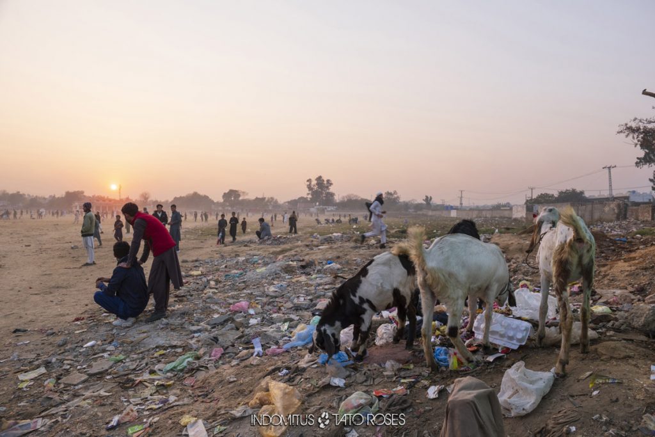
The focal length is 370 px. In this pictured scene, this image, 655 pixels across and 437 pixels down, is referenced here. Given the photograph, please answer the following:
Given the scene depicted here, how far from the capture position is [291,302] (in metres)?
7.79

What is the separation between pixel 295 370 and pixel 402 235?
50.3 ft

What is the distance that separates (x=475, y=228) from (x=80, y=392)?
19.0ft

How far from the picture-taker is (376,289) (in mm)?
4586

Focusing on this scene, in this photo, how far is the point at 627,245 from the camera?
11492 mm

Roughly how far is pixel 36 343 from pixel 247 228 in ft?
103

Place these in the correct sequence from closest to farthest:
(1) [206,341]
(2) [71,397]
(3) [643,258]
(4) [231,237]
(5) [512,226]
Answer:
(2) [71,397]
(1) [206,341]
(3) [643,258]
(4) [231,237]
(5) [512,226]

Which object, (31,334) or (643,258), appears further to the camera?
(643,258)

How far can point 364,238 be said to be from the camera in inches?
488

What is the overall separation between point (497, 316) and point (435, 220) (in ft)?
148

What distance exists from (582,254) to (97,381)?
6.11m

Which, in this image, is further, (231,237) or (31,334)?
(231,237)

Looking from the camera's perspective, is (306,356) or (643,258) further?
(643,258)

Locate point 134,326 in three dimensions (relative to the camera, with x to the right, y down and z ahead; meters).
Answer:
(-3.50, 1.96, 6.71)

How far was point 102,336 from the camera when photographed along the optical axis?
6.38m

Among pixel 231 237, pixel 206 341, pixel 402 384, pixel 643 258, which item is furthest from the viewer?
pixel 231 237

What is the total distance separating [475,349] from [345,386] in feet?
5.12

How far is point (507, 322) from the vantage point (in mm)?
4254

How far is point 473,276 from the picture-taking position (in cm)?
400

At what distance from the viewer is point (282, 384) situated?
397cm

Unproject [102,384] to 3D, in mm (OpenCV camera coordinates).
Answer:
(-3027, 2224, 4980)

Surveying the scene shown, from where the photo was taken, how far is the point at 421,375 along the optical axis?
3.95 meters

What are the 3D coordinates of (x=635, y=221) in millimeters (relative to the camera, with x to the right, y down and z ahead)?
(20109, 209, 24219)
